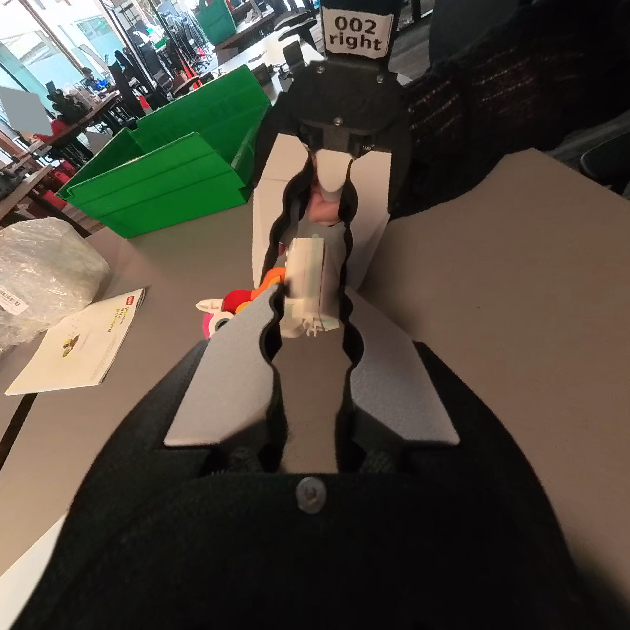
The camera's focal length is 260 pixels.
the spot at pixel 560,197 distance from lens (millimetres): 199
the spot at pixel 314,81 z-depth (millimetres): 173
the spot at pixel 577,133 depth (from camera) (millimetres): 1225
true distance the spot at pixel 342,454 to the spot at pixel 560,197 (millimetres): 245
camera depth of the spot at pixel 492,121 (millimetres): 237
